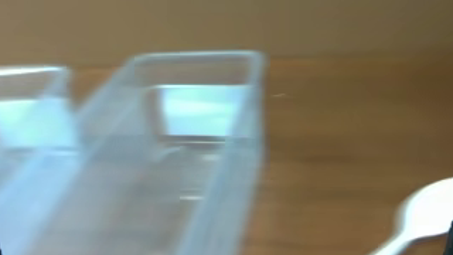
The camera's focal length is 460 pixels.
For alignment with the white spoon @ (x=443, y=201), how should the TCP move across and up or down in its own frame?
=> 7 in right; 6 in down
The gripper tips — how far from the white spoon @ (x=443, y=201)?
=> About 12 in
